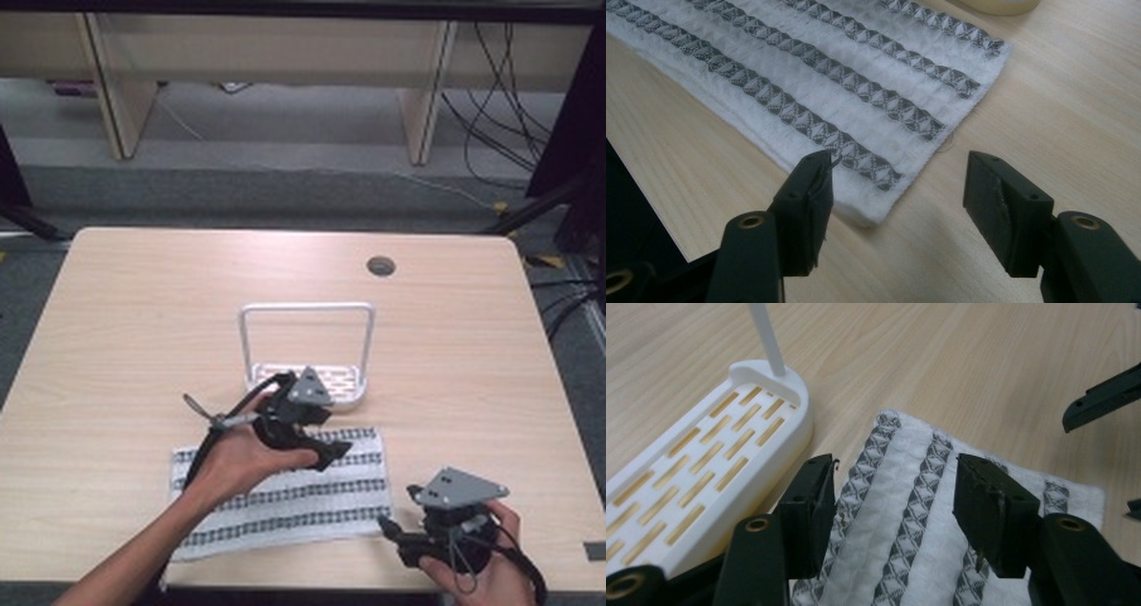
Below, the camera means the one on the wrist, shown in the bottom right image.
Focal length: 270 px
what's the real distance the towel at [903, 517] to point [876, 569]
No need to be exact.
About 3 cm
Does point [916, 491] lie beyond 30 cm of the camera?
No
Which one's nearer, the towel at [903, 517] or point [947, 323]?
The towel at [903, 517]
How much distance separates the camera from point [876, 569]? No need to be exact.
About 14 cm
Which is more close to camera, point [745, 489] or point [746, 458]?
Point [745, 489]
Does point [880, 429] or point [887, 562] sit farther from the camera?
Point [880, 429]
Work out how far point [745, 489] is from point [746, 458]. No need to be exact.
About 3 cm
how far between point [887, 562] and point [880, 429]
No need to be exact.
About 8 cm
